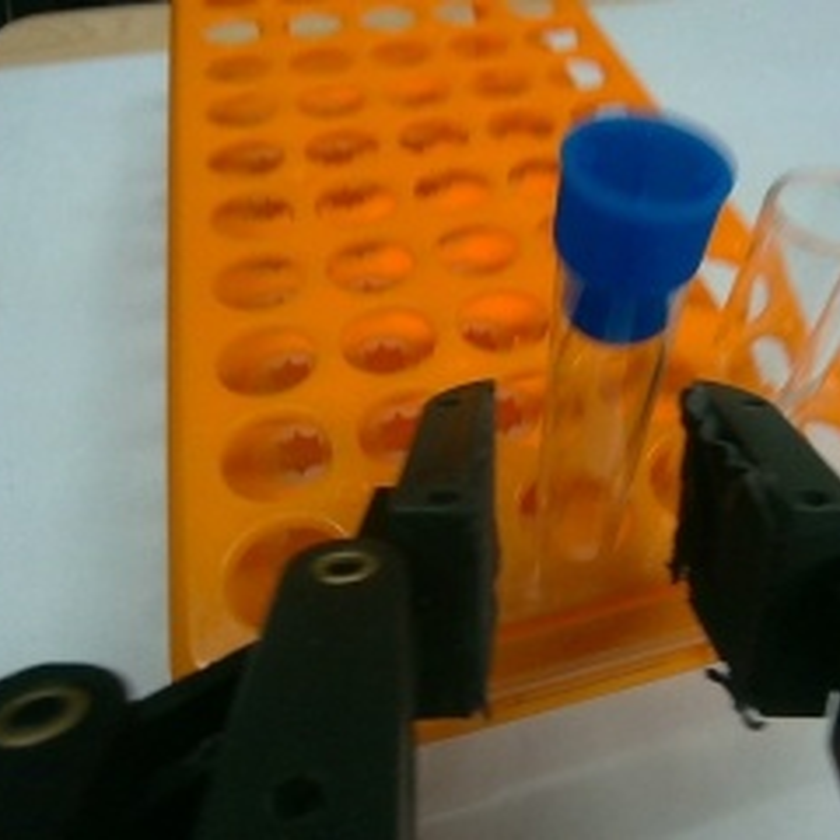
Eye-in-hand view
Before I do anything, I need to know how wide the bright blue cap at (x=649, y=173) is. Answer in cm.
1.4
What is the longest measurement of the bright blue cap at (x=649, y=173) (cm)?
2.2
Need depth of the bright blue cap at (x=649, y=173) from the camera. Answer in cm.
6.6
